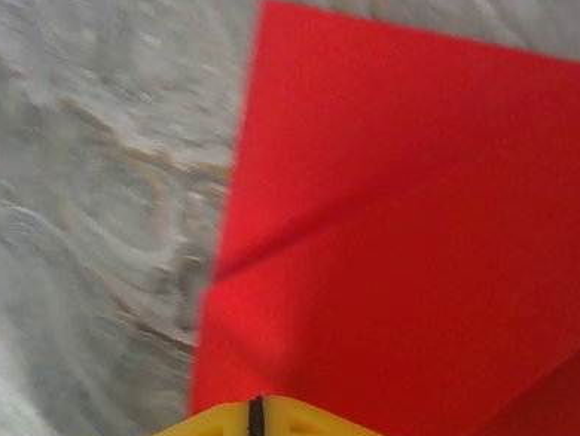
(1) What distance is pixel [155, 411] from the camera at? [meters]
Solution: about 0.144 m
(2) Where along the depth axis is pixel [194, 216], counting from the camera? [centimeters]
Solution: about 12.2 cm
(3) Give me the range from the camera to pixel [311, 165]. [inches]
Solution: about 3.5 in
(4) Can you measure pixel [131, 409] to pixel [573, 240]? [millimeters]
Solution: about 121 mm
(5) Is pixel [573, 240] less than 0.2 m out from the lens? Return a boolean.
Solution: true
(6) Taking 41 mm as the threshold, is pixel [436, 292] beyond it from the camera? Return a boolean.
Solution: true
